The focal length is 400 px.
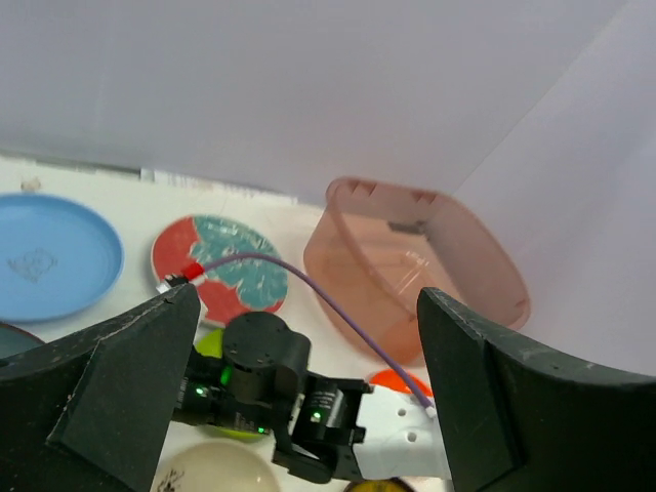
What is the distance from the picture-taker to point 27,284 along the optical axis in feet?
1.570

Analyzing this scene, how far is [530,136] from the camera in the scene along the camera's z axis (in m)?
0.887

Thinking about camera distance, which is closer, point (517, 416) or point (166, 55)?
point (517, 416)

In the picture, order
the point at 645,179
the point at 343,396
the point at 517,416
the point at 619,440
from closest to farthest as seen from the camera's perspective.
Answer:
the point at 619,440
the point at 517,416
the point at 343,396
the point at 645,179

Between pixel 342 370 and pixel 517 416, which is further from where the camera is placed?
pixel 342 370

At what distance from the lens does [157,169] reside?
0.736 metres

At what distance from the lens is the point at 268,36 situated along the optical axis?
0.611 metres

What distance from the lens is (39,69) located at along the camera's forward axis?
0.549 metres

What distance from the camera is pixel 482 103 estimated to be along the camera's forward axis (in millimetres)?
841

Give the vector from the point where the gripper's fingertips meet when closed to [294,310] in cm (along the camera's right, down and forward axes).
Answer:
(-3.6, 8.1, 50.8)

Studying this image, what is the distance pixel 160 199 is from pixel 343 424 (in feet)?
1.670

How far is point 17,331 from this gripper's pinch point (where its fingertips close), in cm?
42.8

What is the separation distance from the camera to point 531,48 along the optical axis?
77.1 cm

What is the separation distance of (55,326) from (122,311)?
0.075 metres

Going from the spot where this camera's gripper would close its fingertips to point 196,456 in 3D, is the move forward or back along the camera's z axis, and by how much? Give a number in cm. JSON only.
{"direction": "forward", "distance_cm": 28.9}

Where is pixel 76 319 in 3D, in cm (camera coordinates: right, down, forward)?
(-29.5, 8.4, 48.3)

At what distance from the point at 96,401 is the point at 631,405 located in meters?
0.094

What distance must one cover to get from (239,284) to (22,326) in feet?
0.916

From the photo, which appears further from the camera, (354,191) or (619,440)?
(354,191)

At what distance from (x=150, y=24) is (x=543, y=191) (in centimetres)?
79.7

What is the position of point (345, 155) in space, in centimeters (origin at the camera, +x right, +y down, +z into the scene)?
(5.4, -19.9, 84.6)

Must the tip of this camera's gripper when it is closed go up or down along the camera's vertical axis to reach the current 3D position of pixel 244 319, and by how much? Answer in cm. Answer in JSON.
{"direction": "down", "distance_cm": 4.0}

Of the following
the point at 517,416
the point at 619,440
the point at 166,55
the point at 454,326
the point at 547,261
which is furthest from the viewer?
the point at 547,261

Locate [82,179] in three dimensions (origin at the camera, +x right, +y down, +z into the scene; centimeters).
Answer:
(-37.5, -11.0, 62.9)

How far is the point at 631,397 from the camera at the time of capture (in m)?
0.046

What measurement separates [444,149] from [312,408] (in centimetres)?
73.7

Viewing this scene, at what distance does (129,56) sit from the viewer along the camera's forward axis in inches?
22.55
